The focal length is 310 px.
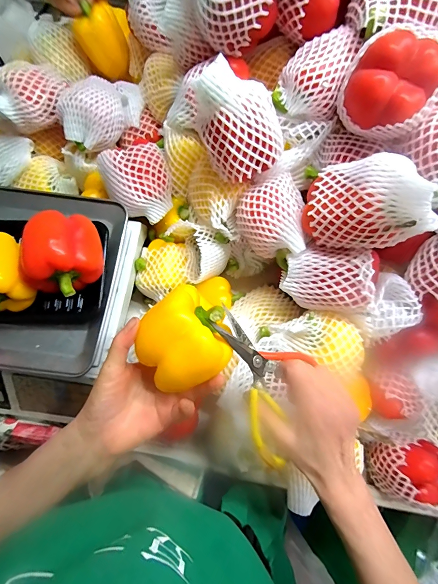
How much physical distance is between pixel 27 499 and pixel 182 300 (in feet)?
0.716

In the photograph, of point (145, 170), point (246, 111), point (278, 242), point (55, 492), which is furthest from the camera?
point (145, 170)

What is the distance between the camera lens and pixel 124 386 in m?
0.291

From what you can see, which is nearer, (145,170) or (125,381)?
(125,381)

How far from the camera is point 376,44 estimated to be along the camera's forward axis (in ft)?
0.984

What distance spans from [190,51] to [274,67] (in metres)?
0.117

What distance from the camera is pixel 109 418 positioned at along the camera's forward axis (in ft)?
0.915

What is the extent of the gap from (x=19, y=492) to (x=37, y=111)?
1.585 feet

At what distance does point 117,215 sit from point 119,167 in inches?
2.56

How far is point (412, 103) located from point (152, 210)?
0.330 meters

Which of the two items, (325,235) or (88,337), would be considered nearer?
(325,235)

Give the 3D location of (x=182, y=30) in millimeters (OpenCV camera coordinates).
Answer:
(-48, -339, 400)

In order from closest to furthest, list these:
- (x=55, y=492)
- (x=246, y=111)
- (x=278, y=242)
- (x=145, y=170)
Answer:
(x=55, y=492) < (x=246, y=111) < (x=278, y=242) < (x=145, y=170)

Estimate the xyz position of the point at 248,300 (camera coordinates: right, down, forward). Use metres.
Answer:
(0.043, 0.012, 0.454)

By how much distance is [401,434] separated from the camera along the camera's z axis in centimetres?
43.7

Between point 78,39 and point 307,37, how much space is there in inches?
14.88

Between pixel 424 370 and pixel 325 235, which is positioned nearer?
pixel 325 235

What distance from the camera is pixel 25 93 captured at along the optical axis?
1.432 feet

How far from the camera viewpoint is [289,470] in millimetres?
399

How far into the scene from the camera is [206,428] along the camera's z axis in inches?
17.42

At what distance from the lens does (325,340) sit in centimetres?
37.4

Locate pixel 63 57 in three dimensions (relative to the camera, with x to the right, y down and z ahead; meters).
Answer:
(-0.263, -0.396, 0.522)

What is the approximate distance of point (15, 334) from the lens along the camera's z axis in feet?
1.286
